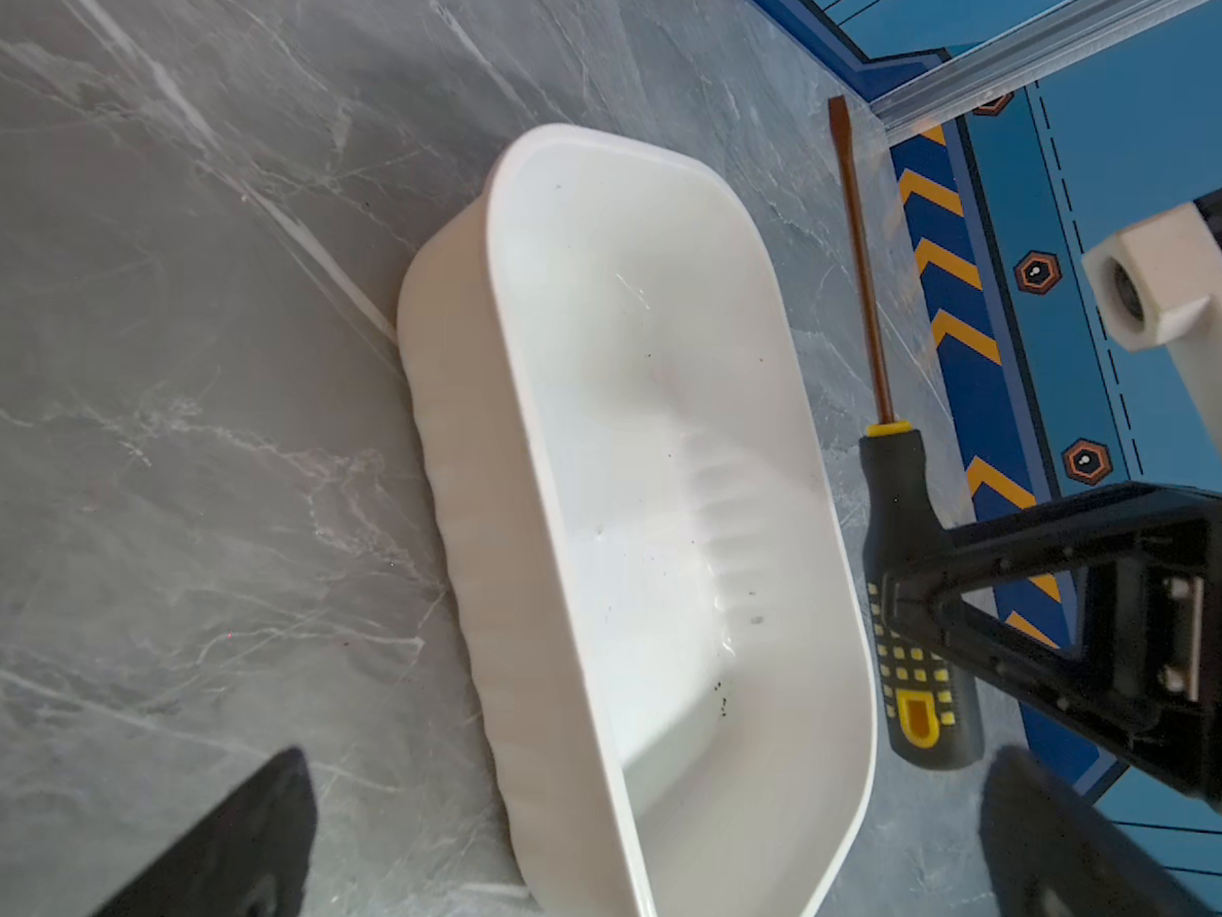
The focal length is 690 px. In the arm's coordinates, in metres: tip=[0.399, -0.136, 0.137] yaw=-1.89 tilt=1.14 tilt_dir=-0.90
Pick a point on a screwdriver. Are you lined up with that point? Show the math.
Screwdriver: pixel (935, 729)
Going straight down, the gripper lands at: (249, 759)
Error right in the picture ≈ 0.138 m
Error up in the picture ≈ 0.004 m
Picture right, in the arm's axes = (cos(yaw), sin(yaw)) = (cos(-1.89), sin(-1.89)) = (-0.314, -0.949)
Picture up, in the arm's axes = (-sin(yaw), cos(yaw)) = (0.949, -0.314)
Move = error right * picture right + error up * picture up = 0.138 * (-0.314, -0.949) + 0.004 * (0.949, -0.314) = (-0.040, -0.132) m
New position = tip + move = (0.399, -0.136) + (-0.040, -0.132) = (0.359, -0.268) m
Length of the move = sqrt((-0.040)^2 + (-0.132)^2) = 0.138 m
Lined up (within 0.02 m)? 0.138 >= 0.02, so no
